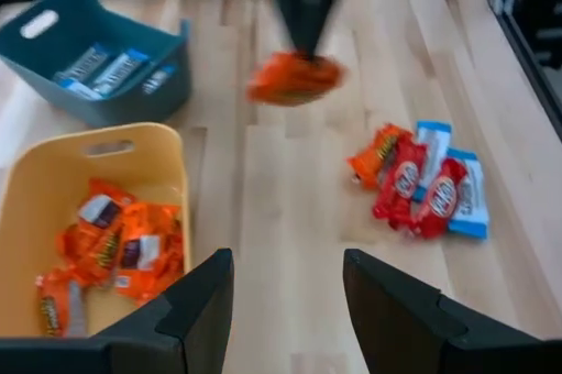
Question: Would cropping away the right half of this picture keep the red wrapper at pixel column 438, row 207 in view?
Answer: no

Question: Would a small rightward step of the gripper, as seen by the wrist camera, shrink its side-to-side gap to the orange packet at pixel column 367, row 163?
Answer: yes

